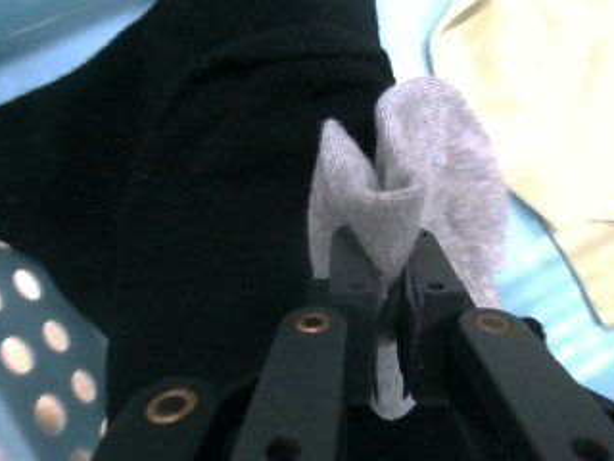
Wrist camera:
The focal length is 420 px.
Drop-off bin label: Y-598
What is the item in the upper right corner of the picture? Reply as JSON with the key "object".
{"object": "pale yellow cloth"}
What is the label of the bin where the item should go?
The bin's label is Y-598.
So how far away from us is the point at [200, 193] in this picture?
12.3 cm
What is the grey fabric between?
The gripper's two jaws
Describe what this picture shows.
A dark robotic gripper is pinching a piece of grey knit fabric, with black and pale yellow cloth lying on a light blue surface and a blue-grey panel with round holes at the side.
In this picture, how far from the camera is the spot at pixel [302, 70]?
12.0 cm
